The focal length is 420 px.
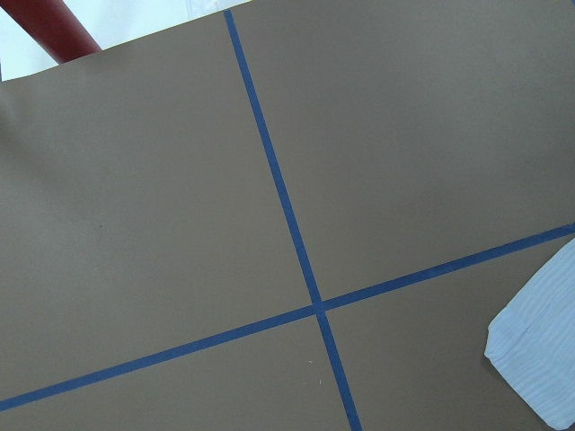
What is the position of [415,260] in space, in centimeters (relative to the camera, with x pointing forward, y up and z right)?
(42.6, -4.4, 13.0)

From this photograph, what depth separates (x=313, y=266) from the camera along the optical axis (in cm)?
43.6

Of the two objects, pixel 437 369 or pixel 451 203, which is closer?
pixel 437 369

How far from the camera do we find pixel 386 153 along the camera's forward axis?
463 mm

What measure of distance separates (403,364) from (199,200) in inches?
10.79

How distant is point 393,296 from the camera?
41.8 cm

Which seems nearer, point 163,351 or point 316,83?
point 163,351

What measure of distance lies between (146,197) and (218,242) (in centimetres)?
10.3

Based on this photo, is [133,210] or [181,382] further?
[133,210]

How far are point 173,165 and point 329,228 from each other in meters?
0.196

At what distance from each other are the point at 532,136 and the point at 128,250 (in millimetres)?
457

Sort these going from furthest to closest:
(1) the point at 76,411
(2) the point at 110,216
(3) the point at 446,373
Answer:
(2) the point at 110,216 → (1) the point at 76,411 → (3) the point at 446,373

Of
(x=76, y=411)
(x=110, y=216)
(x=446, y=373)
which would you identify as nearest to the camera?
(x=446, y=373)

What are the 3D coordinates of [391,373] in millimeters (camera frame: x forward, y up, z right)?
(398, -149, 98)

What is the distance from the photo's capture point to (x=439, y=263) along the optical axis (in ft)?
1.385

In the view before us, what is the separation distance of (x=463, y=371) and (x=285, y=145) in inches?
11.66

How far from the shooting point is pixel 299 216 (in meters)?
0.453

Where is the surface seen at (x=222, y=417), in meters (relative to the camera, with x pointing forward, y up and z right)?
(0.404, -0.194, -0.063)

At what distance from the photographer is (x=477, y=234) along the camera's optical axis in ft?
1.398

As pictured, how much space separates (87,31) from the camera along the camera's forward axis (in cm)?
60.6

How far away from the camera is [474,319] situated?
40.4 cm

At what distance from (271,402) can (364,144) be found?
0.944ft

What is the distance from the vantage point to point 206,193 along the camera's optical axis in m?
0.473
